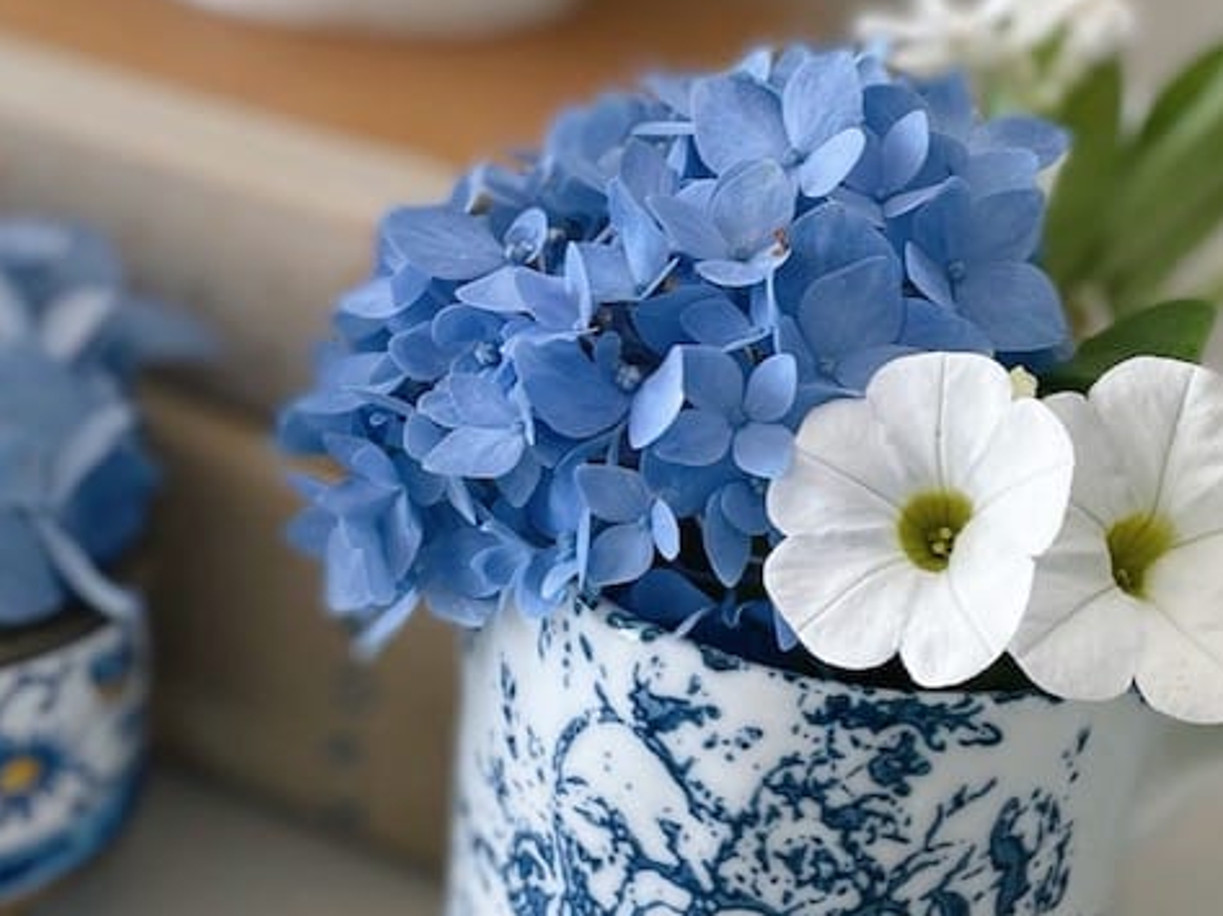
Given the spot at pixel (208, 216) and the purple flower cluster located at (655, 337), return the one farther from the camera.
the spot at pixel (208, 216)
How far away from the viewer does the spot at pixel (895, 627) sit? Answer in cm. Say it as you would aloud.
forty-five centimetres
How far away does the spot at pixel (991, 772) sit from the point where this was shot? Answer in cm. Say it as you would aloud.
forty-six centimetres
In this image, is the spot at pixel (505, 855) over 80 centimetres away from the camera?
no
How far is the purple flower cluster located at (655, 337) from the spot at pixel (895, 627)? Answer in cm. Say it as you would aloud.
four centimetres
